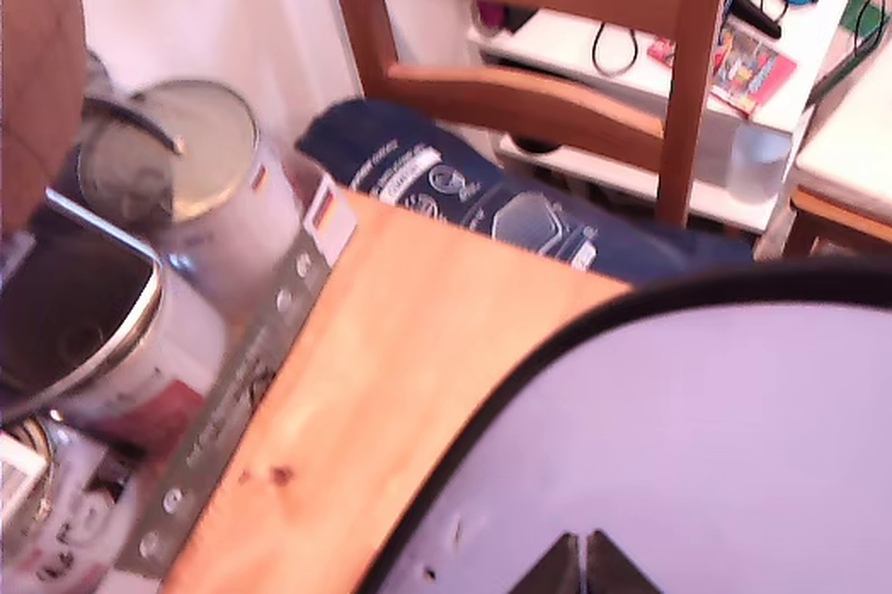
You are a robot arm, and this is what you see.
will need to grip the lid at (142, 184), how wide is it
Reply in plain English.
To grasp the lid at (142, 184), the gripper must open about 0.096m.
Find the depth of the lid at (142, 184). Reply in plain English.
The camera sees the lid at (142, 184) at a depth of 0.407m.
